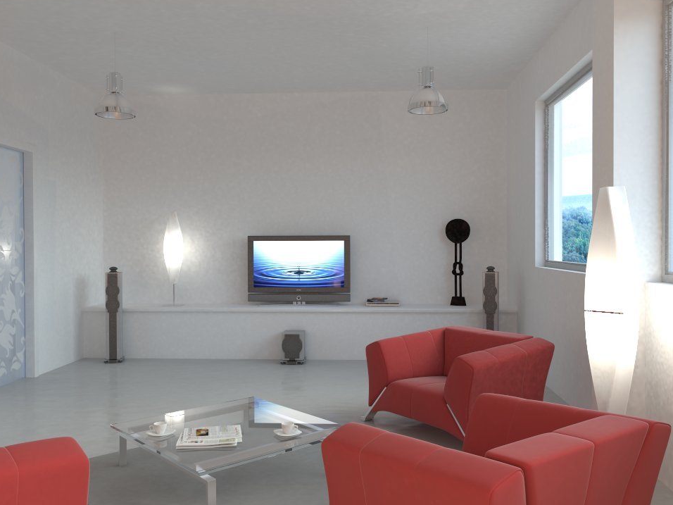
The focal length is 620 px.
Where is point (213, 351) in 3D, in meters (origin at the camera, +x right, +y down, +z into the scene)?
(-1.56, 1.25, 7.95)

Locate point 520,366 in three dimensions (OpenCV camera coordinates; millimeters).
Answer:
(1317, 816, 4457)

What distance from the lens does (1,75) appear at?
6313mm

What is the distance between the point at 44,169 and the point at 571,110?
5.71m

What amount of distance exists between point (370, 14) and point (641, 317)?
3.41m

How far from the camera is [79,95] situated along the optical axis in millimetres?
7979

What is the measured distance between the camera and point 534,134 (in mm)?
6807

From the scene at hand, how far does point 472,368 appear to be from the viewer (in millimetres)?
4168

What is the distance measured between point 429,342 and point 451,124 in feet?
13.3

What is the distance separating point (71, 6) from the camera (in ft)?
17.7

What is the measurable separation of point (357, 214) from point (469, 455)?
6.39 metres

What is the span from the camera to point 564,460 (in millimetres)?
2132

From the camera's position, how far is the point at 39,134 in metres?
7.02

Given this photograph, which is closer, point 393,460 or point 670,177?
point 393,460

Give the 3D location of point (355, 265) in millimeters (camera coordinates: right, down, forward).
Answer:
(252, 171, 8424)

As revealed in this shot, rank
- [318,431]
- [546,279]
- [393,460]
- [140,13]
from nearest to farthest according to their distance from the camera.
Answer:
[393,460] < [318,431] < [140,13] < [546,279]

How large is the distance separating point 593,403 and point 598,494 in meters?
2.25

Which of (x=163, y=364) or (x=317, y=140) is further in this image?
(x=317, y=140)

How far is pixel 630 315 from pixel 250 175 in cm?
586

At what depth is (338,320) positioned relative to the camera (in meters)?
7.85

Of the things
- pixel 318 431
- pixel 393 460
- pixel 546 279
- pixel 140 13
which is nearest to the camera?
pixel 393 460

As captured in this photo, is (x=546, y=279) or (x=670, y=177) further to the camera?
(x=546, y=279)

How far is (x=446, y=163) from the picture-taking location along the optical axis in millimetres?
8334
